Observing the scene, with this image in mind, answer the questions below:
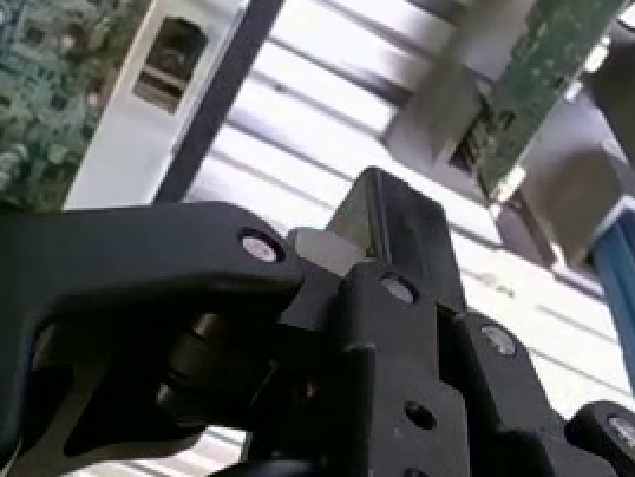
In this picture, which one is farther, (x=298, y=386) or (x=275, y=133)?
(x=275, y=133)

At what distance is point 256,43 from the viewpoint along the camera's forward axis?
0.35 meters

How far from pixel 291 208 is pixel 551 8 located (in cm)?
14.2

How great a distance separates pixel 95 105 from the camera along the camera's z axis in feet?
1.15

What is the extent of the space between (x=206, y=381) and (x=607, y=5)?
217 millimetres

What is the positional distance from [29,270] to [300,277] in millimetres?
35

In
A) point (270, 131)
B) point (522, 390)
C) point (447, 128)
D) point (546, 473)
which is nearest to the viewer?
point (546, 473)

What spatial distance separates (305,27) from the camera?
362mm

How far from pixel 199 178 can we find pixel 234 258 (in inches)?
11.52

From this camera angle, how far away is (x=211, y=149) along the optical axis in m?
0.39

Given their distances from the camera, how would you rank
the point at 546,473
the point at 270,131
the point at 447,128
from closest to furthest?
1. the point at 546,473
2. the point at 447,128
3. the point at 270,131

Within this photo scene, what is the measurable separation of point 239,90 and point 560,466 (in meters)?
0.28

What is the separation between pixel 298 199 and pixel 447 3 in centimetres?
10.3

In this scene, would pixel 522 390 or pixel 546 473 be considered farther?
pixel 522 390

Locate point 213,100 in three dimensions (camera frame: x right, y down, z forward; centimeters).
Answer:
(-3.9, -5.2, 35.5)

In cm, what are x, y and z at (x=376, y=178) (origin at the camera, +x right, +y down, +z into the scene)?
(1.0, -1.0, 15.8)

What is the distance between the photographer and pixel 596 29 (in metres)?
0.28

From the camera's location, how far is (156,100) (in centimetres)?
19.7

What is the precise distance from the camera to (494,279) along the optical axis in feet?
1.37

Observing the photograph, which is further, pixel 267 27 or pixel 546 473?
pixel 267 27

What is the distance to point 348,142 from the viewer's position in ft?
1.26

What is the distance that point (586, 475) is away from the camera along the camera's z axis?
0.10 m

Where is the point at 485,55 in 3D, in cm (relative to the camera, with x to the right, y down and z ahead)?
(6.4, -7.0, 35.6)
